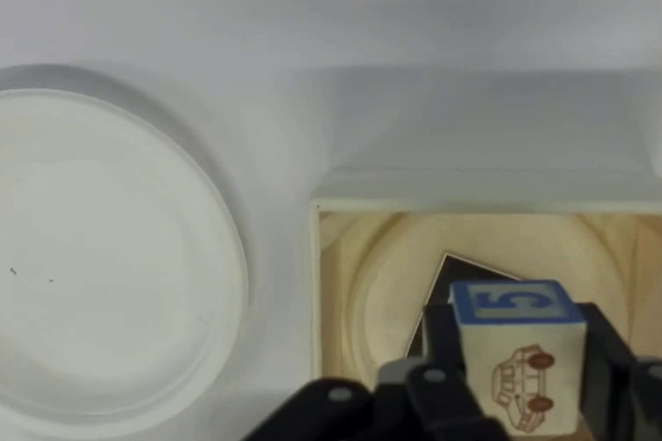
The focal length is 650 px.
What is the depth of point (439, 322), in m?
0.155
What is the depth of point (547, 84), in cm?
25.2
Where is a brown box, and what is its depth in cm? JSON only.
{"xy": [512, 195], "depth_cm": 21.6}
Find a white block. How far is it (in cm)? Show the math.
Location: (526, 378)
Opposite edges: (517, 281), (519, 436)
Span in the image = sqrt((519 - 517)^2 + (436 - 281)^2) = 155 px
Physical span: about 4.0 cm
Depth = focal length * physical span / span in the image = 650 * 4.0 / 155 = 16.8 cm
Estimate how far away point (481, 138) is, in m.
0.259
